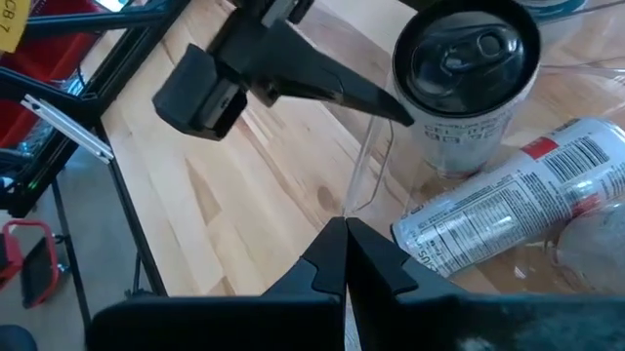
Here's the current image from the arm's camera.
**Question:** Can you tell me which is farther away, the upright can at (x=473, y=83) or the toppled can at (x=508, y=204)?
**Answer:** The toppled can

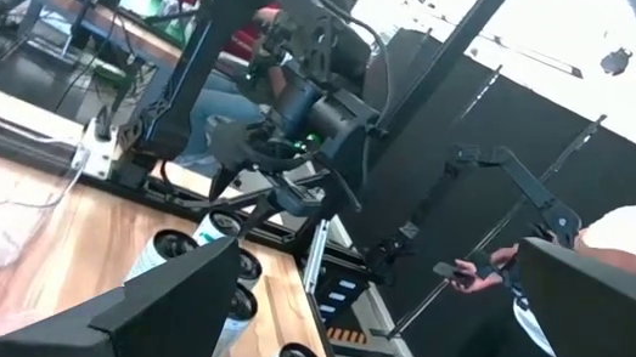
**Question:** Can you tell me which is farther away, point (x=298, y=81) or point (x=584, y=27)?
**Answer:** Point (x=584, y=27)

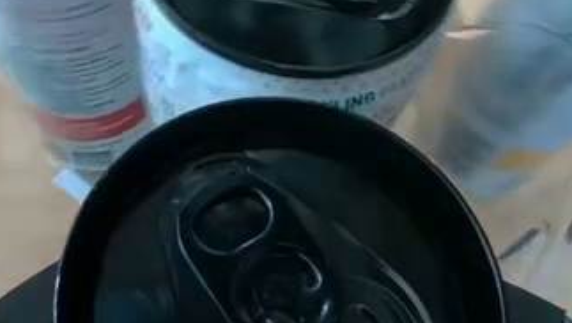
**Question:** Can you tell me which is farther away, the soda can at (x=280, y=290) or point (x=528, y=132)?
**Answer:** Point (x=528, y=132)

